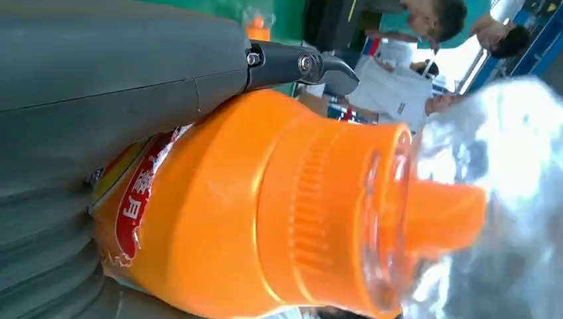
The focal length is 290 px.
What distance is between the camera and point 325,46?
32.72 inches

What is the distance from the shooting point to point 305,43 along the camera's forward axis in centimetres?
88.6

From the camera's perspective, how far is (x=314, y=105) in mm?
1156

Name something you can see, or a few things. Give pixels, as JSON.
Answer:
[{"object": "bottle", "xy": [265, 212]}]
